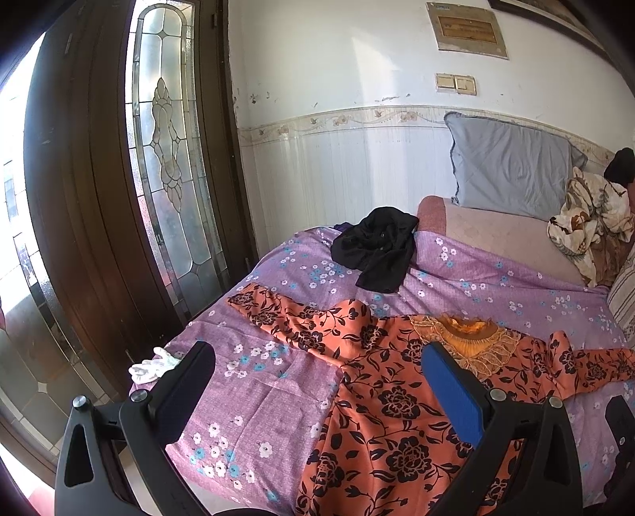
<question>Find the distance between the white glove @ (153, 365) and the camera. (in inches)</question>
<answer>That's 17.0 inches.</answer>
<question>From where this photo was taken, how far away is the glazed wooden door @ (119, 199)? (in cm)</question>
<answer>The camera is 59.2 centimeters from the glazed wooden door @ (119, 199).</answer>
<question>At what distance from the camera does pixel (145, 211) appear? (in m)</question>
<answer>About 0.708 meters from the camera.</answer>
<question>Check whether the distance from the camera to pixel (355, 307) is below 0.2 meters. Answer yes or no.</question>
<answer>no</answer>
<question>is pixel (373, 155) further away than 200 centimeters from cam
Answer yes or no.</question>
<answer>no</answer>
